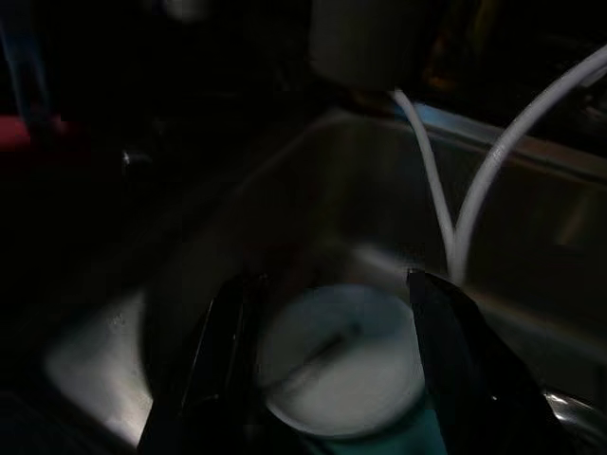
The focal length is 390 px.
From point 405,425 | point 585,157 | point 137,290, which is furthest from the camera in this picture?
point 585,157

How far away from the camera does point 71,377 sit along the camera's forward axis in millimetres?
176

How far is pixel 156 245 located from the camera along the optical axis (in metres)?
0.24

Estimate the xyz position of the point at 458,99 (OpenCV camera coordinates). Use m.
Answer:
(0.168, -0.127, 0.412)

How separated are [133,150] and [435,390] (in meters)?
0.26

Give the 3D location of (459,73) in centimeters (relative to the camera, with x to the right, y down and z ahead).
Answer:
(17.0, -15.5, 41.6)

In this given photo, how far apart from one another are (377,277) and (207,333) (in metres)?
0.42

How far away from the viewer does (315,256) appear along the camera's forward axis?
1.543ft

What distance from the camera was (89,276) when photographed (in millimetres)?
204

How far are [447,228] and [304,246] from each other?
0.16 m

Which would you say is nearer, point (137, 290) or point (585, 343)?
point (137, 290)

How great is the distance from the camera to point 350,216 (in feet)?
1.50

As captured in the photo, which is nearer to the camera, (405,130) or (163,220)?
(163,220)

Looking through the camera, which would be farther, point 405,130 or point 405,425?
point 405,130

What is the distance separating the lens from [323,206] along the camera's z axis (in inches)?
17.14

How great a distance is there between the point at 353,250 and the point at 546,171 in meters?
0.22

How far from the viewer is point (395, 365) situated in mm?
357

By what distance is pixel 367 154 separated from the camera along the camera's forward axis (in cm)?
42.0

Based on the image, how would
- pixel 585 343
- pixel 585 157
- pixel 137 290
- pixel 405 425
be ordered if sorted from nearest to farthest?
pixel 137 290
pixel 405 425
pixel 585 157
pixel 585 343

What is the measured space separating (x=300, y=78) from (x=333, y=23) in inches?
2.45

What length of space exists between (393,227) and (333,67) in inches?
7.73

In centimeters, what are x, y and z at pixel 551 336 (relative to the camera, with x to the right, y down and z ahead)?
(28.9, 13.9, 44.0)

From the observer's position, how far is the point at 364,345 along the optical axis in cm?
38.3
